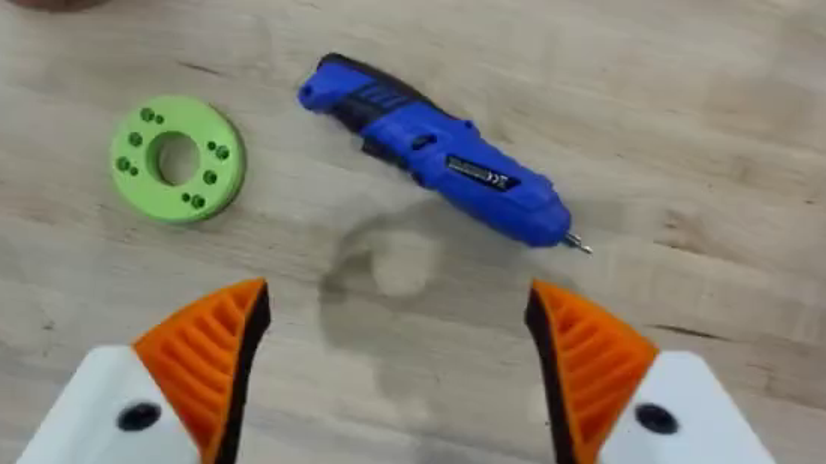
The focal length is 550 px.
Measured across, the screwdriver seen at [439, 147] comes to 2in.
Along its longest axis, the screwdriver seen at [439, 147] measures 8in.
